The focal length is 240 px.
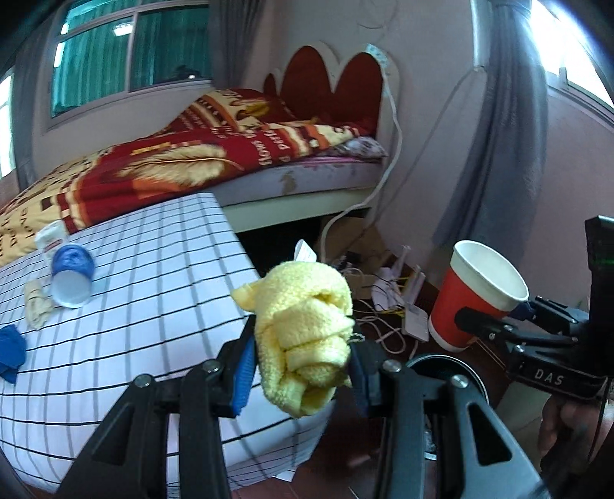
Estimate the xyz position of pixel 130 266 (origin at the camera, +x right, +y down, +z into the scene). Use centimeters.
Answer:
(-26.0, 0.8, 29.2)

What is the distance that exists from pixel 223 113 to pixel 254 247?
0.830m

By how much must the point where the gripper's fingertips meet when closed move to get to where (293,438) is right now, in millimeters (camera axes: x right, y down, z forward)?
(-6, 127, 41)

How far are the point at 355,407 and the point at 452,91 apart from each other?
3.433ft

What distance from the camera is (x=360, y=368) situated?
0.257 ft

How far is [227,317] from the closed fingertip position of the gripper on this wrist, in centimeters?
13.1

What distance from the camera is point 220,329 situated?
0.725 feet

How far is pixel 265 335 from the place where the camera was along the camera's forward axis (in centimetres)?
9.9

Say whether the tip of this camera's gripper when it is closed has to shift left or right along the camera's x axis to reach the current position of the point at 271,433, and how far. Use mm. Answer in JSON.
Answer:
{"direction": "left", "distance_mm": 22}

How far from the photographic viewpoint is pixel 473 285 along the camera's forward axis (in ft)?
0.433

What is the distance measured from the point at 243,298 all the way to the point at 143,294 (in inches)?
8.34

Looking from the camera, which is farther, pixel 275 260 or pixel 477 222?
pixel 275 260

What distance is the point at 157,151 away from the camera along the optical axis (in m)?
0.538

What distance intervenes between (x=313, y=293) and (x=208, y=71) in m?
2.274

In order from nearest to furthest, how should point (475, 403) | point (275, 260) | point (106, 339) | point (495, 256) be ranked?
point (475, 403) → point (495, 256) → point (106, 339) → point (275, 260)

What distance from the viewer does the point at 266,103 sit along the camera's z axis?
1179 mm

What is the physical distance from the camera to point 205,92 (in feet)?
4.753

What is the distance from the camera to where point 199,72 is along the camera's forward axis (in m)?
1.394

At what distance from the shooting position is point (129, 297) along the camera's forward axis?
244mm

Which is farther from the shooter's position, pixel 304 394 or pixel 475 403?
pixel 304 394

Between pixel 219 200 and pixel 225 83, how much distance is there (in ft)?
5.176

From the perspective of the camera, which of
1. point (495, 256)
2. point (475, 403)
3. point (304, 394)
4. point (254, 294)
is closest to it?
point (475, 403)

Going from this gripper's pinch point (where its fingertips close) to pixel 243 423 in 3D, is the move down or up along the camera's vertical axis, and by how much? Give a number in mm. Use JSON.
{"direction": "down", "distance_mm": 91}

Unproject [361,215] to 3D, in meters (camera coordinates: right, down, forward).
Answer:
(0.277, -0.208, 1.024)

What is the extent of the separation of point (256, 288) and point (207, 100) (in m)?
1.657

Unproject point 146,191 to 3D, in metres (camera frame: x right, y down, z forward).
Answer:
(-0.376, -0.171, 0.465)
